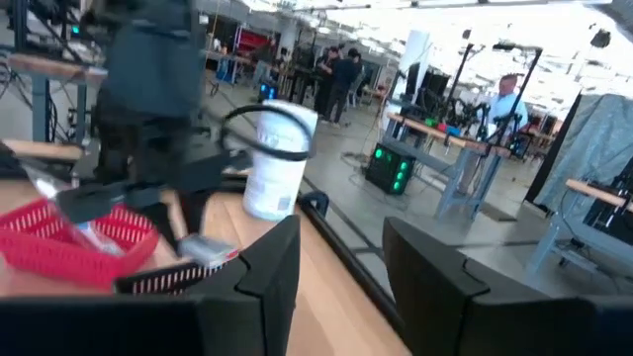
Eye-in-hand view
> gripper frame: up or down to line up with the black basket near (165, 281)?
down
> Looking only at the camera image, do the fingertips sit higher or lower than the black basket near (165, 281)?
higher
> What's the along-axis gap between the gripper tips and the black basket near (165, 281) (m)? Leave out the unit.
0.190
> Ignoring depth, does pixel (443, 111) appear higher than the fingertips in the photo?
yes
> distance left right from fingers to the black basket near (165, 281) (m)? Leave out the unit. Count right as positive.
-0.174
